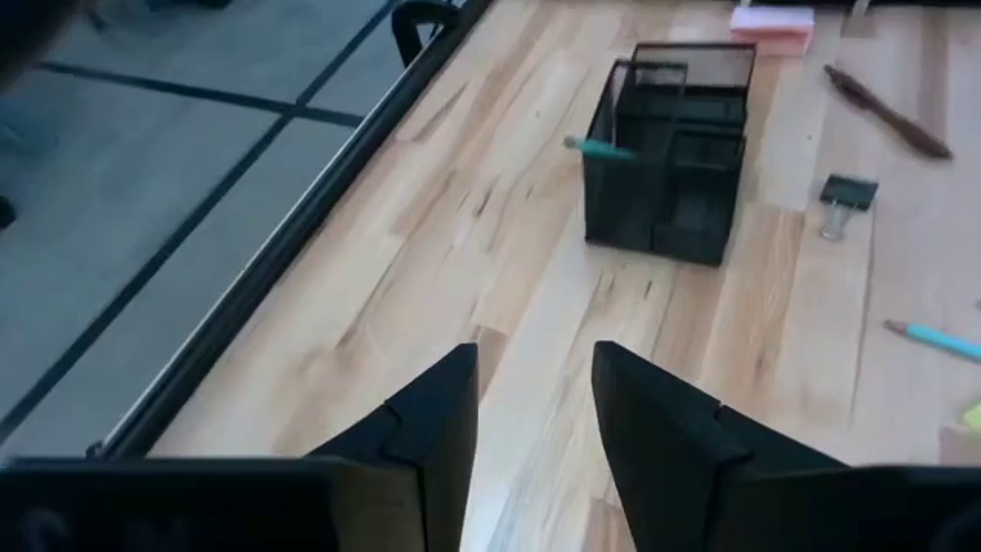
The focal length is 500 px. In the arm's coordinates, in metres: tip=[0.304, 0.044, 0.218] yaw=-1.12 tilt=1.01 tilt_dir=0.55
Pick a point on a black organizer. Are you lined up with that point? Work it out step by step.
Black organizer: at (635, 192)
Where the gripper would land, going straight down: (571, 550)
Offset right in the image ≈ 0.064 m
Offset up in the image ≈ 0.208 m
Image right, in the arm's axes = (cos(yaw), sin(yaw)) = (cos(-1.12), sin(-1.12)) = (0.436, -0.900)
Image up, in the arm's axes = (-sin(yaw), cos(yaw)) = (0.900, 0.436)
Move = offset right × image right + offset up × image up = 0.064 × (0.436, -0.900) + 0.208 × (0.900, 0.436) = (0.215, 0.033) m
New position = tip + move = (0.304, 0.044) + (0.215, 0.033) = (0.519, 0.077) m
Distance to move = √(0.215² + 0.033²) = 0.218 m
Lined up (within 0.02 m)? 0.218 ≥ 0.02, so no
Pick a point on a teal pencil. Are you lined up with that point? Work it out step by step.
Teal pencil: at (925, 335)
Where the gripper would land, going straight down: (571, 550)
Offset right in the image ≈ 0.236 m
Offset up in the image ≈ 0.116 m
Image right, in the arm's axes = (cos(yaw), sin(yaw)) = (cos(-1.12), sin(-1.12)) = (0.436, -0.900)
Image up, in the arm's axes = (-sin(yaw), cos(yaw)) = (0.900, 0.436)
Move = offset right × image right + offset up × image up = 0.236 × (0.436, -0.900) + 0.116 × (0.900, 0.436) = (0.207, -0.162) m
New position = tip + move = (0.304, 0.044) + (0.207, -0.162) = (0.511, -0.118) m
Distance to move = √(0.207² + (-0.162)²) = 0.263 m
Lined up (within 0.02 m)? 0.263 ≥ 0.02, so no
